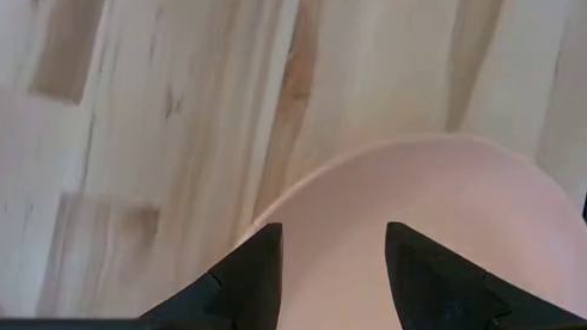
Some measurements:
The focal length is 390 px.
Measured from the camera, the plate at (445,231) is 23.4cm away.
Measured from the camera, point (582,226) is 23.2cm away.
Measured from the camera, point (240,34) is 19.6cm away.
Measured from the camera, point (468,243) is 23.9cm away.
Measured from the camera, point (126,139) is 18.4cm away.
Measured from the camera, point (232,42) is 19.5cm away.
